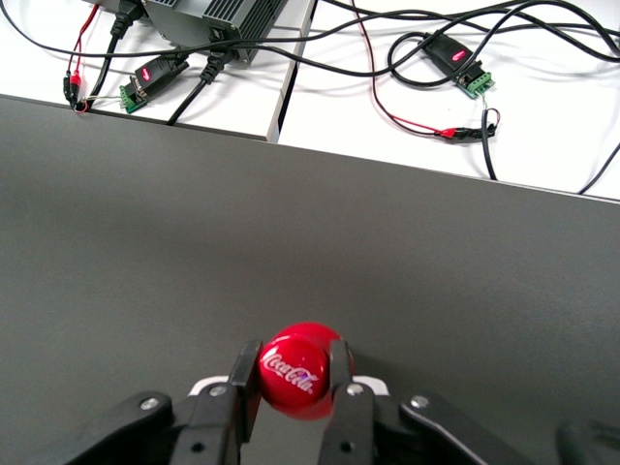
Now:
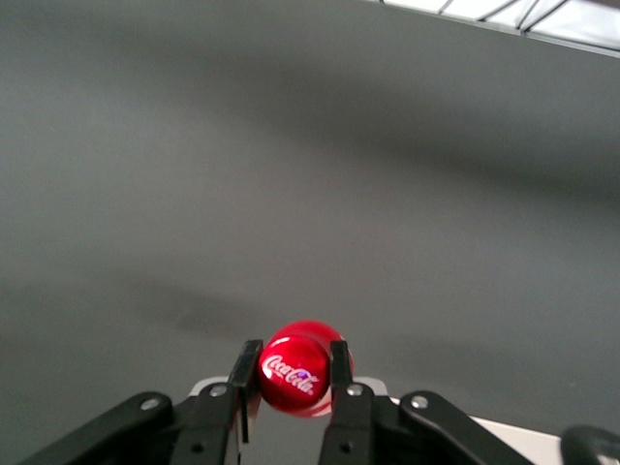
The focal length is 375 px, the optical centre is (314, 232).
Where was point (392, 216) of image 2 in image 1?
out of view
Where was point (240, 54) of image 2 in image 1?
[293, 251]
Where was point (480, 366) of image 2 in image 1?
out of view
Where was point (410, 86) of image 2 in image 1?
[565, 299]
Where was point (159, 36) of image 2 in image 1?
[178, 226]
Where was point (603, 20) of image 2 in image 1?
out of view
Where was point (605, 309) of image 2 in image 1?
out of view
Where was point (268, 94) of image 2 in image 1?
[336, 311]
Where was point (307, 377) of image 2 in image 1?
moved
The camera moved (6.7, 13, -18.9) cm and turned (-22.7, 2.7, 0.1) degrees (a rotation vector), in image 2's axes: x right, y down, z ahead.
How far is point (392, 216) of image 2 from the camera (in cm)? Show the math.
In image 1: out of view, so can't triangulate
Depth by eye: about 52.2 cm
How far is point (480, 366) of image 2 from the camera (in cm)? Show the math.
In image 1: out of view, so can't triangulate
Depth by eye: about 52.9 cm
